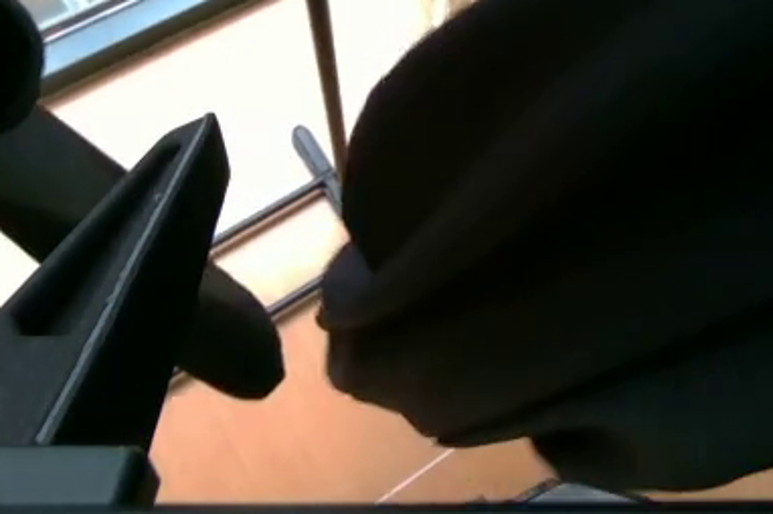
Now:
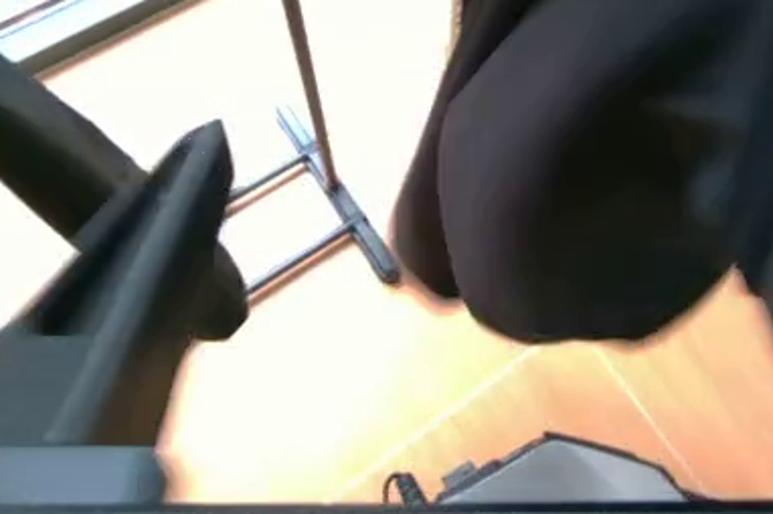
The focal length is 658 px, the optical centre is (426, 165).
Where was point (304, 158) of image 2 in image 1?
[320, 184]
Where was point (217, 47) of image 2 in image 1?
[236, 69]
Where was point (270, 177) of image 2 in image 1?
[281, 205]
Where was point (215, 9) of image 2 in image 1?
[234, 30]
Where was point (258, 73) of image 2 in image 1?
[276, 97]
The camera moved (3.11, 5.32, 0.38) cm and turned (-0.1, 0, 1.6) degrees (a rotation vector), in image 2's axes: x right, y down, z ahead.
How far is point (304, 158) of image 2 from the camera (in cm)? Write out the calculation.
Match in image 1: (320, 184)
Lens distortion: small
With the camera's turn undone = (320, 184) rotated by (0.1, 0, -1.6) degrees = (321, 186)
Parallax in y = 186 − 158 = 28 px
Pixels from centre = 186 − 165 = 21 px
Depth = (focal length × move down − pixels from centre × move ahead) / parallax = (658 × 5.32 − 21 × 0.38) / 28 = (3500.56 − 7.98) / 28 = 3492.58 / 28 = 124.7 cm
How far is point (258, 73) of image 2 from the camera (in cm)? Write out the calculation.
Match in image 1: (276, 97)
Lens distortion: small
With the camera's turn undone = (276, 97) rotated by (0.1, 0, -1.6) degrees = (274, 100)
Parallax in y = 100 − 73 = 27 px
Pixels from centre = 100 − 165 = -65 px
Depth = (focal length × move down − pixels from centre × move ahead) / parallax = (658 × 5.32 − (-65) × 0.38) / 27 = (3500.56 − (-24.7)) / 27 = 3525.26 / 27 = 130.6 cm
